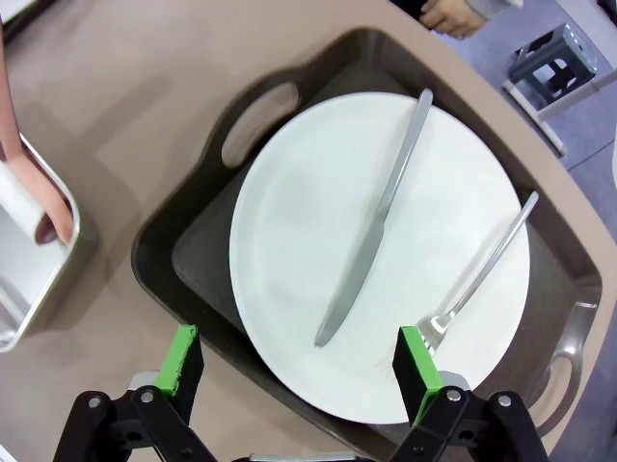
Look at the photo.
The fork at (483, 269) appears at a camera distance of 10.4 inches.
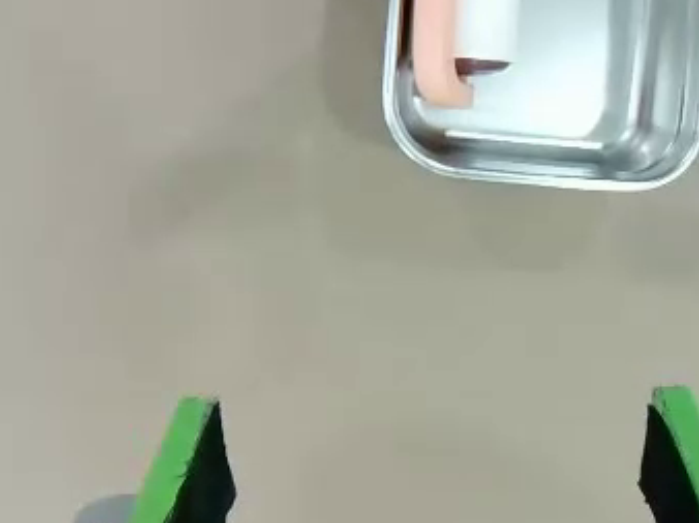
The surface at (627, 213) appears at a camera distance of 13.1 inches.
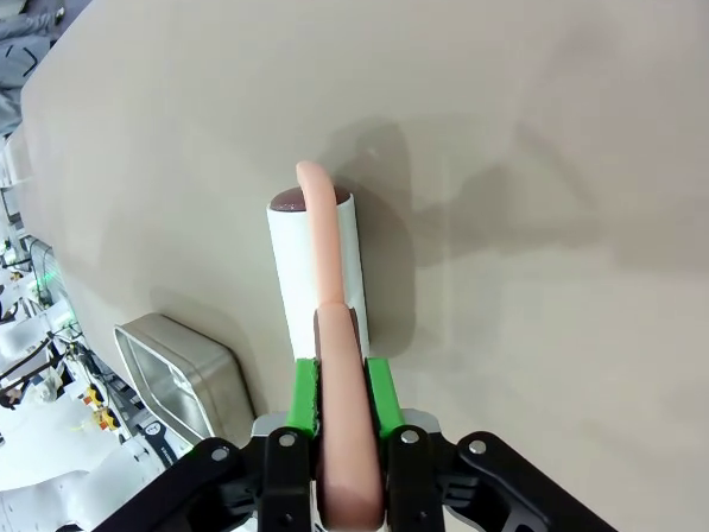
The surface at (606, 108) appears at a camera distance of 5.4 inches.
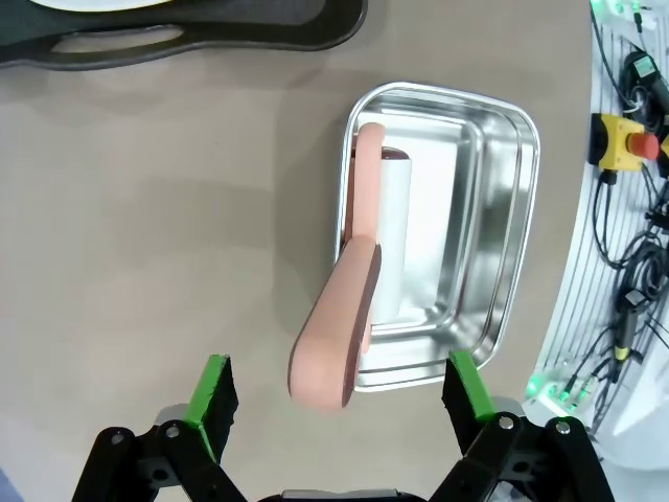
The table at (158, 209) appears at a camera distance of 8.7 inches.
